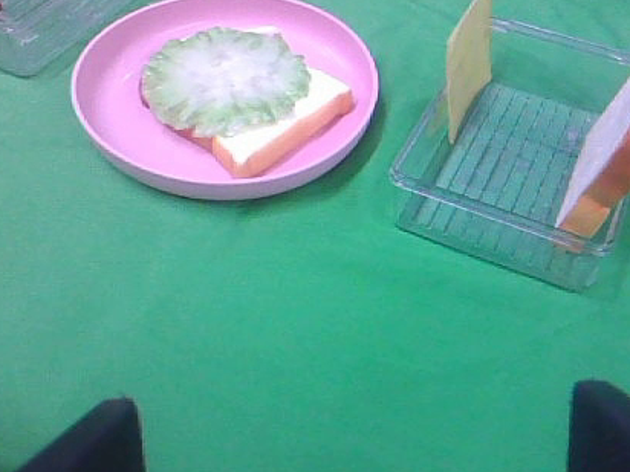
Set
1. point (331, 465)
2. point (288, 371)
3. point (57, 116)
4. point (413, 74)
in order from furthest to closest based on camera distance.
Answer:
point (413, 74) > point (57, 116) > point (288, 371) > point (331, 465)

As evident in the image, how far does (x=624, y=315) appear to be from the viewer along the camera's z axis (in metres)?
0.435

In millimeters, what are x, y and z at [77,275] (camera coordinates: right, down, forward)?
(-136, 23, 447)

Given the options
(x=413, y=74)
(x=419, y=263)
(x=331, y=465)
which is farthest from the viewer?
(x=413, y=74)

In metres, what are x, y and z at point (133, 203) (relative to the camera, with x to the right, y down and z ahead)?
(-0.113, -0.020, 0.485)

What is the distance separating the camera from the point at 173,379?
403mm

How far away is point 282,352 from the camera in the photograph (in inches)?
16.32

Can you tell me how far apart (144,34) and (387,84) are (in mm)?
184

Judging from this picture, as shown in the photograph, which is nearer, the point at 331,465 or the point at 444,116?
the point at 331,465

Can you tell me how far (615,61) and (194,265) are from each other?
37.2cm

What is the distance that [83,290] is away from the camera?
0.439 metres

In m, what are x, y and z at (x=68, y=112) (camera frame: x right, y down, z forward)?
(-0.171, -0.086, 0.541)

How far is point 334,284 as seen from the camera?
0.445 meters

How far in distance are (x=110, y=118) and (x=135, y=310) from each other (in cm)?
15.5

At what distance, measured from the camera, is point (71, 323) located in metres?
0.425

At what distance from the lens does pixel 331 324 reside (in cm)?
42.7

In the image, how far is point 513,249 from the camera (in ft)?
1.502

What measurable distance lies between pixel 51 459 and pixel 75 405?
314mm

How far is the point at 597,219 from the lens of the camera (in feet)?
1.453

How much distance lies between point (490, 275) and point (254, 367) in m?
0.151

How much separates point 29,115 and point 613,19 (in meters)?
0.467

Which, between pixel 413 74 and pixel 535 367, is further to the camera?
pixel 413 74

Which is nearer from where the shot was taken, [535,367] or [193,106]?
[535,367]
